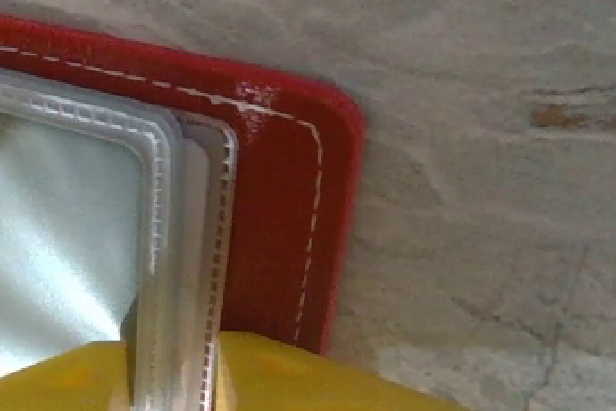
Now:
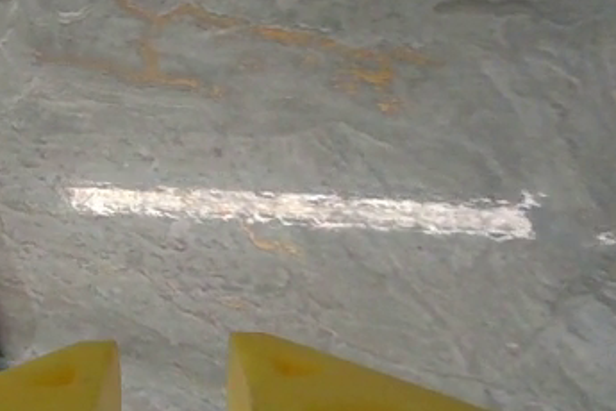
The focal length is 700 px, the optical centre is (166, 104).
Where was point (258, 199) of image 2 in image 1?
out of view
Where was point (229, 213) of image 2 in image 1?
out of view
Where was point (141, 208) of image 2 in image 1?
out of view
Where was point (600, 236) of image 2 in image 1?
out of view
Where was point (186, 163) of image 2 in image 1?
out of view
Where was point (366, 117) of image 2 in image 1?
out of view
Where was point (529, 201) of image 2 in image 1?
out of view
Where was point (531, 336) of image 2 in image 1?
out of view
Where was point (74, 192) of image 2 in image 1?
out of view
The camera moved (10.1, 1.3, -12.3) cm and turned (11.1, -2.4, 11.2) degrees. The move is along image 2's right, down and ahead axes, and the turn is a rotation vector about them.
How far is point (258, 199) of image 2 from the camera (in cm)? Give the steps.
Same point in image 1: out of view, so can't triangulate
Depth by eye ≈ 16.3 cm
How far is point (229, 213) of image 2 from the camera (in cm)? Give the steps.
Same point in image 1: out of view, so can't triangulate
Depth by eye ≈ 16.7 cm
